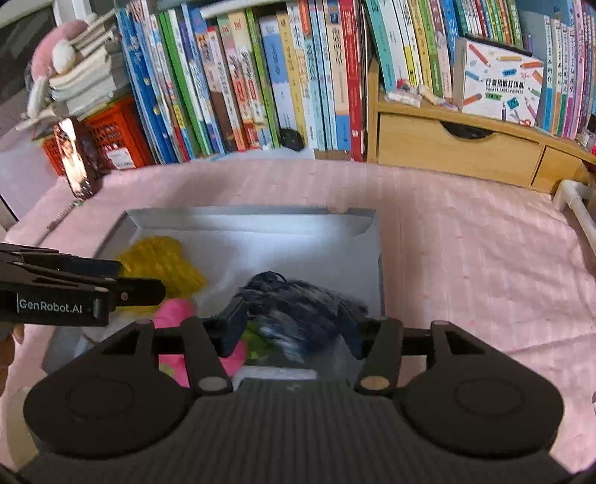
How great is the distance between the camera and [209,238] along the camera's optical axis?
0.946 feet

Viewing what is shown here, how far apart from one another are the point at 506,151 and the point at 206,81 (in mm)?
428

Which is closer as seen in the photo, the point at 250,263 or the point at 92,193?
the point at 250,263

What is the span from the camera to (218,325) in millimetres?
103

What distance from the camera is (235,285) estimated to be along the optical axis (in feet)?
0.803

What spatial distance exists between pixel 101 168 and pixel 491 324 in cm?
65.1

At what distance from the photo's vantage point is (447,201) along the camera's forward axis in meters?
0.288

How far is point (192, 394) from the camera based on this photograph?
0.174ft

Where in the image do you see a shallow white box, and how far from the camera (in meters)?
[242,217], 0.279 meters

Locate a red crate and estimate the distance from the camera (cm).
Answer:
(111, 134), 38.9 cm

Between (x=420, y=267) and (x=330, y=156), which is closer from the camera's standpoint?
(x=420, y=267)

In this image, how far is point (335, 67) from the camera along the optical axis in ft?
1.011

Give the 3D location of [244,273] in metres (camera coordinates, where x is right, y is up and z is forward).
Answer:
(-0.047, -0.033, 0.253)

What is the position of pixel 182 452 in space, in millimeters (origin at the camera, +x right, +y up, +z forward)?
(-20, -37, 34)

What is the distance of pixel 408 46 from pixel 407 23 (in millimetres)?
34

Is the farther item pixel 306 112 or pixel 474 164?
pixel 306 112

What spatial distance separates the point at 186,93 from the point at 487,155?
43.7 cm

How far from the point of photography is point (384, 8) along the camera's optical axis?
24.5cm

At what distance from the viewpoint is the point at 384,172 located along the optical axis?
1.105 feet
